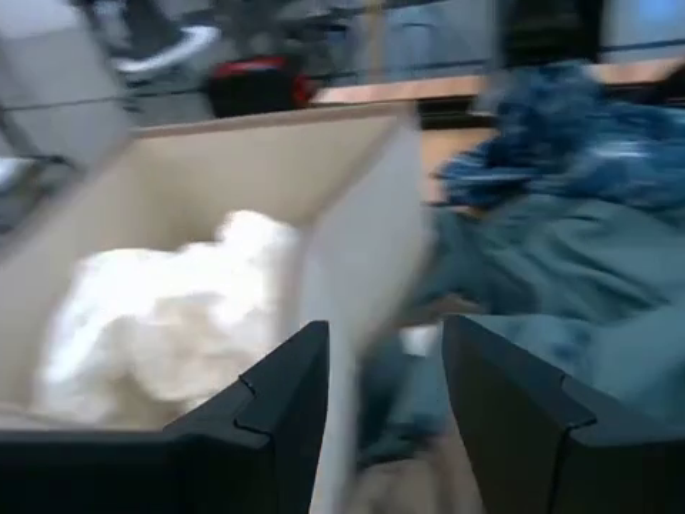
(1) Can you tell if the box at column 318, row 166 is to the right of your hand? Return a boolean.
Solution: False
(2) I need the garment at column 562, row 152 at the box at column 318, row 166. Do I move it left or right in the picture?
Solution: Left
